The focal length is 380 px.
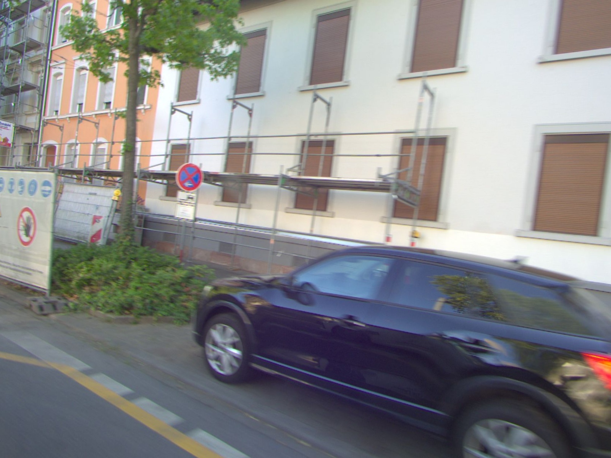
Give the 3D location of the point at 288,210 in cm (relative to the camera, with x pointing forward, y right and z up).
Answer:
(1016, -45, 47)

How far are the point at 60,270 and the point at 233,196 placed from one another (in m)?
5.64

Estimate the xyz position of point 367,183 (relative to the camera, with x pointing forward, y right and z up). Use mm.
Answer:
(7526, 1245, 873)

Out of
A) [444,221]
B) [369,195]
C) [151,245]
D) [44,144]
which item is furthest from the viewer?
[44,144]

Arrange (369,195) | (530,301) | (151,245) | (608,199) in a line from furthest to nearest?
(151,245), (369,195), (608,199), (530,301)

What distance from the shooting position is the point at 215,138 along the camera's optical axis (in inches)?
478

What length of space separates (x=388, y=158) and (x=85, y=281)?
20.5 feet

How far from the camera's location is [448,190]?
25.7ft

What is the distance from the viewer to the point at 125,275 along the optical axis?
6136 millimetres

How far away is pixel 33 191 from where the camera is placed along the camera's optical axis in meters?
6.12

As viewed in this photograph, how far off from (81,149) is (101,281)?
44.3 ft

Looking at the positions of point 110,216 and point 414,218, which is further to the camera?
point 110,216

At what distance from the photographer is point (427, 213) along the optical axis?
8.11 m

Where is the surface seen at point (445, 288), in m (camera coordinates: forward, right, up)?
(3.93, 1.49, -0.61)

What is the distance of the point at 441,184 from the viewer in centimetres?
799

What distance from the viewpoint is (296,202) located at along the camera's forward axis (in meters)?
10.1

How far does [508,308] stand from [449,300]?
93 centimetres

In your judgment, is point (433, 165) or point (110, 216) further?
point (110, 216)

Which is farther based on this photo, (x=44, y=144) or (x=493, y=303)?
(x=44, y=144)

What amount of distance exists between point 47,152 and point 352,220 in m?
17.6

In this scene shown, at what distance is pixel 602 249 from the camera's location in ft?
20.6

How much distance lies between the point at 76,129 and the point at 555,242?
1602cm

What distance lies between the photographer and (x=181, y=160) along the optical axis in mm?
13059
